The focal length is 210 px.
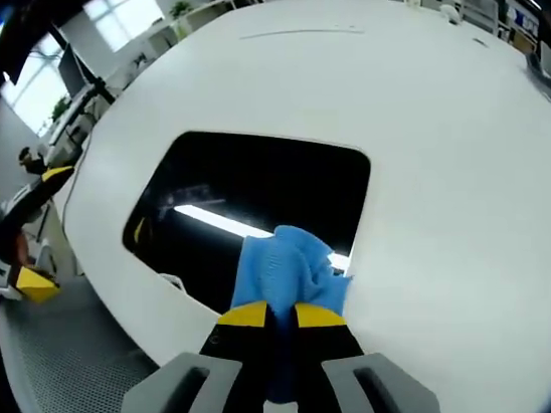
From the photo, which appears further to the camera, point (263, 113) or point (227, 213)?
point (263, 113)

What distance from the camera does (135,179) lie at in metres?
0.246

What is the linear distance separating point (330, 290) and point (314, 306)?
0.052ft

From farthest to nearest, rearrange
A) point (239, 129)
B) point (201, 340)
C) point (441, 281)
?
point (239, 129)
point (201, 340)
point (441, 281)

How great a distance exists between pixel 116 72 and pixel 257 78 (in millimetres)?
4911

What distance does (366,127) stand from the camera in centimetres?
18.3

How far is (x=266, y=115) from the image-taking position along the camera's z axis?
225 mm

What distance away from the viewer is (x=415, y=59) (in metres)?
0.222

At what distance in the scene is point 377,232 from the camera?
140mm

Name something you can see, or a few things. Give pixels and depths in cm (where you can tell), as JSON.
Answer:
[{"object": "mirror", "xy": [238, 189]}, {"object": "blue cloth", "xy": [289, 264], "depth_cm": 10.9}]

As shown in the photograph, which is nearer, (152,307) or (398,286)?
(398,286)

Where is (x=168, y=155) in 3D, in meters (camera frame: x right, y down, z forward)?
(-0.133, -0.064, 0.235)

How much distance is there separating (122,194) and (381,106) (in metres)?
0.348

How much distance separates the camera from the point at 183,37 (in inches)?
103.70

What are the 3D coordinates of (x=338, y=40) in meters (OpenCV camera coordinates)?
(0.116, -0.304, 0.287)

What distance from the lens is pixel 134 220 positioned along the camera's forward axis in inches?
8.07

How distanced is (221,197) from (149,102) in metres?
0.365

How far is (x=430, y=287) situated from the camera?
111mm
